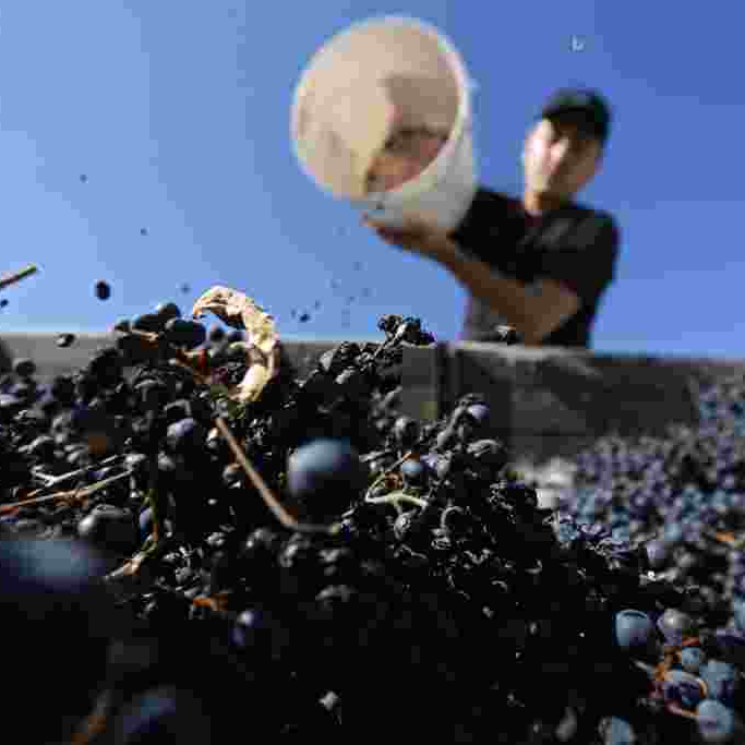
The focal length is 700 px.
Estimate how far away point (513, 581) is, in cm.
41.6
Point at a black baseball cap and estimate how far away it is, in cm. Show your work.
Location: (580, 106)
Endpoints: (550, 96), (609, 119)
Apparent size = sqrt((609 - 550)**2 + (119 - 96)**2) = 63 px
True size ~ 17.2 cm
Distance from the camera = focal length * true size / apparent size = 700 * 17.2 / 63 = 191.1 cm
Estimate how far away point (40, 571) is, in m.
0.307
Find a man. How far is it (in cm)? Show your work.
Location: (532, 236)
Endpoints: (488, 338), (596, 93)
Apparent size = sqrt((596 - 488)**2 + (338 - 93)**2) = 268 px
True size ~ 65.5 cm
Distance from the camera = focal length * true size / apparent size = 700 * 65.5 / 268 = 171.1 cm
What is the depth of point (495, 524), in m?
0.428
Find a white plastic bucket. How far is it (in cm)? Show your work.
Location: (368, 113)
Endpoints: (350, 27), (448, 230)
Apparent size = sqrt((448 - 350)**2 + (230 - 27)**2) = 225 px
True size ~ 41.5 cm
Distance from the camera = focal length * true size / apparent size = 700 * 41.5 / 225 = 129.1 cm
